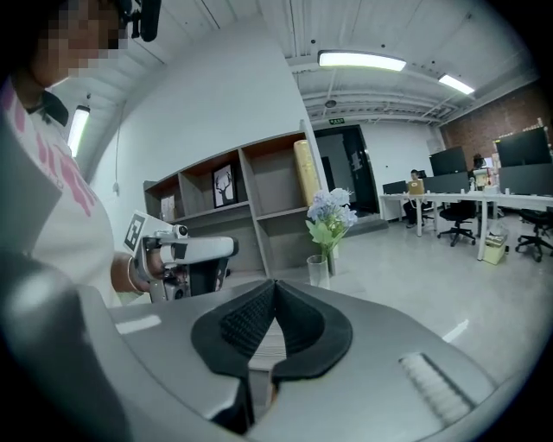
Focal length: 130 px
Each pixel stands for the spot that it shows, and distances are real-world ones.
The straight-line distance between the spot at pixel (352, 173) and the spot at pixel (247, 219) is 138.0 in.
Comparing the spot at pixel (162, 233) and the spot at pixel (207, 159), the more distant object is the spot at pixel (207, 159).
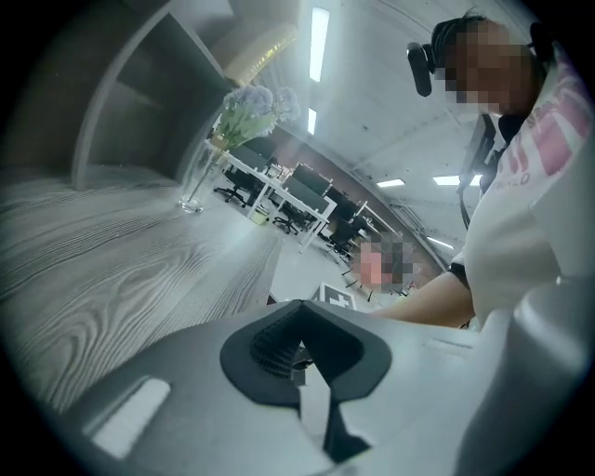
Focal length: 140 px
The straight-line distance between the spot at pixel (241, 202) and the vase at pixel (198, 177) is 114.5 in.
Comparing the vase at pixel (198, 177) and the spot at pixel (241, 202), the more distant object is the spot at pixel (241, 202).
